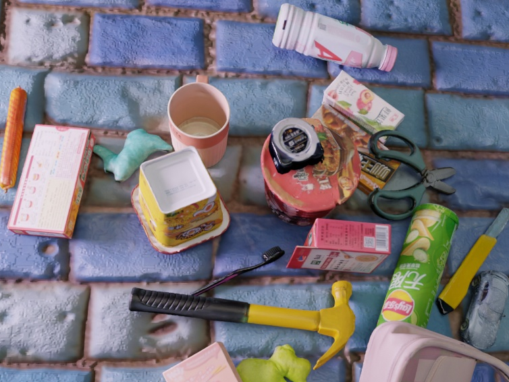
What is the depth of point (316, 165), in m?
0.827
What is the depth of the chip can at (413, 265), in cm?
89.1
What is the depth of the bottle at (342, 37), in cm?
98.9
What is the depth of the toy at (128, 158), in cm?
88.1
